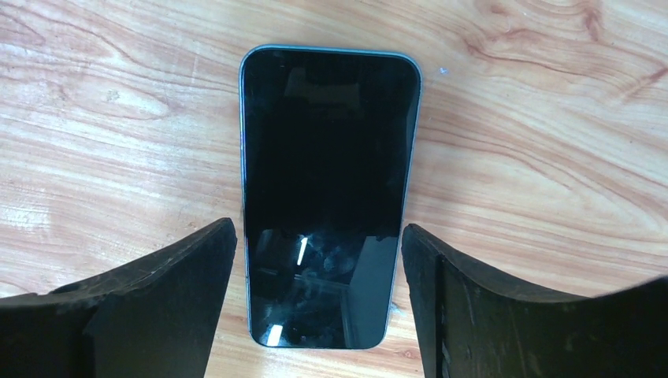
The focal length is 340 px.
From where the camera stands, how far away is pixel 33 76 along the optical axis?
135 millimetres

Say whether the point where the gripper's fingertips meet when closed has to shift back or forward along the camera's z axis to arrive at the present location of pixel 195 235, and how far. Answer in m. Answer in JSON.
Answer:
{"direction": "back", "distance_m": 0.027}

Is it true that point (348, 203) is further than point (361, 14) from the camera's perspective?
Yes

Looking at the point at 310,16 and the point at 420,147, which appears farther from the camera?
the point at 420,147

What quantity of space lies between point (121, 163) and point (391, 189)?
0.12 metres

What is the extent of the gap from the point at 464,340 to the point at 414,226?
59mm

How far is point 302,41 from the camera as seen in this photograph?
131mm

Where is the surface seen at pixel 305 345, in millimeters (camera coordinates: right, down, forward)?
(-14, 86, 182)

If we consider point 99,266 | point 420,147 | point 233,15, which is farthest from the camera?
point 99,266

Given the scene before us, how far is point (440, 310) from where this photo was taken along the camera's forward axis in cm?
9.5

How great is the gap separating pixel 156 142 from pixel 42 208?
0.07 meters

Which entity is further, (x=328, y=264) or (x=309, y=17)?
(x=328, y=264)

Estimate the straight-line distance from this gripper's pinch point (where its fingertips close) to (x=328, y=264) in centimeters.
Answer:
2.6

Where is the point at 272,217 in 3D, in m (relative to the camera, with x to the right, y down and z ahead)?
(-0.026, 0.014, 0.154)

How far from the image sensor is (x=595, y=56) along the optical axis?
0.13 meters

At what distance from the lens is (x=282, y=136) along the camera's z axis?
0.460 ft

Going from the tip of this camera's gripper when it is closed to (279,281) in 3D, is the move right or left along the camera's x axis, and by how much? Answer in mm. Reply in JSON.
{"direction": "left", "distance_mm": 19}

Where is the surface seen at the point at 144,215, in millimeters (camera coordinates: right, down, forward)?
(-88, 13, 159)

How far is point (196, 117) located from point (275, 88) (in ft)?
0.12

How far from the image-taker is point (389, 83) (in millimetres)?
134

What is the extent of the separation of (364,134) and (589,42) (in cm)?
9.6

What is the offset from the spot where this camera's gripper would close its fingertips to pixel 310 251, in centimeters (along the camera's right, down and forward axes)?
(-0.4, 1.3, 1.2)

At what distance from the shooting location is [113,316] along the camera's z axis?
0.07 metres

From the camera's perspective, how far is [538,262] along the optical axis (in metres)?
0.17

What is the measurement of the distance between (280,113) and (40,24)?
0.315 feet

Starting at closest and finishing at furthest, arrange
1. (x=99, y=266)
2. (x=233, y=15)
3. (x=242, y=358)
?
(x=233, y=15)
(x=99, y=266)
(x=242, y=358)

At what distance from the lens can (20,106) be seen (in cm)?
13.9
